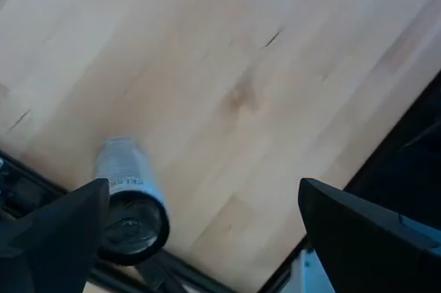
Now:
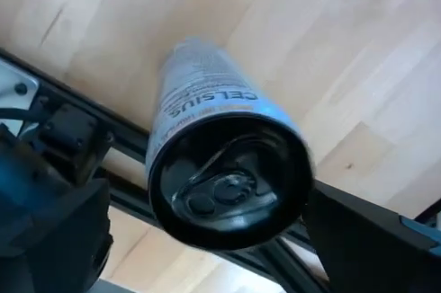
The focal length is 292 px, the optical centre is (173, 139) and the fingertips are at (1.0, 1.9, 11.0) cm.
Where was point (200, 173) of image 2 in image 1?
[115, 219]
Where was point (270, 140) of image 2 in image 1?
[149, 202]
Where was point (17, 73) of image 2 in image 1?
out of view
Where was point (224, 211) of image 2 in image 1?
[126, 242]
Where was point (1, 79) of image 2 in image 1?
out of view
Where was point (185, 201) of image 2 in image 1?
[105, 236]
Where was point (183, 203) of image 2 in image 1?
[104, 238]
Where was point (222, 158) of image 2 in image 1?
[125, 212]
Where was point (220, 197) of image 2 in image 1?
[123, 232]
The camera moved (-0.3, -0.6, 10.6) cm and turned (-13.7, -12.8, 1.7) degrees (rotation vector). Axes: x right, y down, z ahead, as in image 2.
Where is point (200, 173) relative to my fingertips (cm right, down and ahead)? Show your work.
Match in image 1: (115, 219)
Lens distortion: small
Corrected for the turn = (115, 219) rotated by (13.7, 12.8, -1.7) degrees = (183, 147)
Disparity in y = 147 − 173 = -26 px
Pixels from centre = 147 − 139 = 8 px
Depth = (focal length × move down − pixels from centre × move ahead) ÷ disparity = (292 × (-0.6) − 8 × 10.6) ÷ (-26) = (-175.2 − 84.8) ÷ (-26) = -260 ÷ (-26) = 10.0 cm
Right of the camera = (x − centre x) × depth ÷ focal length = (200 − 173) × 10.0 ÷ 292 = 0.9 cm
Down from the camera = (y − centre y) × depth ÷ focal length = (173 − 139) × 10.0 ÷ 292 = 1.2 cm
From the fingertips = (right, down, depth) − fingertips = (0.9, 1.2, 10.0) − (1.0, 1.9, 11.0) = (-0.1, -0.7, -1.0) cm
Between the fingers? maybe
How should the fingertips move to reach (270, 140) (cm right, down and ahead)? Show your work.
Match in image 1: (149, 202)
Lens distortion: small
Corrected for the turn = (149, 202) rotated by (13.7, 12.8, -1.7) degrees = (216, 131)
Disparity in x = 216 − 270 = -54 px
Pixels from centre = 216 − 173 = 43 px
Depth = (focal length × move right − pixels from centre × move ahead) ÷ disparity = (292 × (-0.3) − 43 × 10.6) ÷ (-54) = (-87.6 − 455.8) ÷ (-54) = -543.4 ÷ (-54) = 10.1 cm
Right of the camera = (x − centre x) × depth ÷ focal length = (270 − 173) × 10.1 ÷ 292 = 3.4 cm
Down from the camera = (y − centre y) × depth ÷ focal length = (140 − 139) × 10.1 ÷ 292 = 0.0 cm
From the fingertips = (right, down, depth) − fingertips = (3.4, 0.0, 10.1) − (1.0, 1.9, 11.0) = (2.4, -1.9, -0.9) cm
Between the fingers? no
